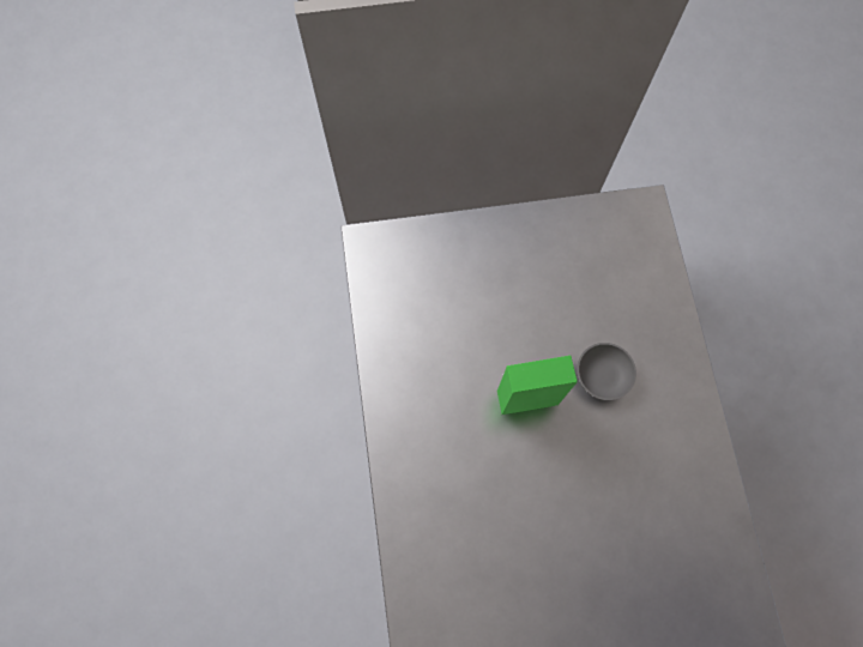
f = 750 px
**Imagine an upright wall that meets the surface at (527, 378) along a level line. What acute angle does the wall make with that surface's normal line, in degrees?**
0

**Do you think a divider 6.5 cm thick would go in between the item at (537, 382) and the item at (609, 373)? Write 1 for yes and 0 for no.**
0

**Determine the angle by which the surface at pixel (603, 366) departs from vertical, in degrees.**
89

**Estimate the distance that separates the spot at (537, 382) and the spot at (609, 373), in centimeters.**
21.0

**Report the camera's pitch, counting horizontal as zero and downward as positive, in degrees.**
72

